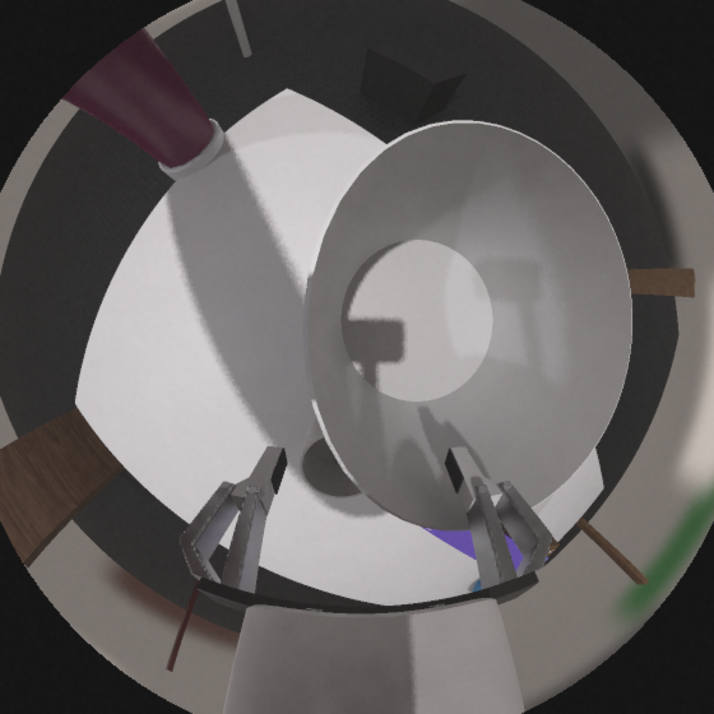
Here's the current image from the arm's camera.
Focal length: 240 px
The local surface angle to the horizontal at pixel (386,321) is 0 degrees.
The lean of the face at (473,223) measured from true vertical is 7 degrees.
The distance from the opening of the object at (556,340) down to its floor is 16.6cm.
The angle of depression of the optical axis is 78 degrees.
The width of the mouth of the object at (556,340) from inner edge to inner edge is 20.3cm.
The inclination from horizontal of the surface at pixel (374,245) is 80 degrees.
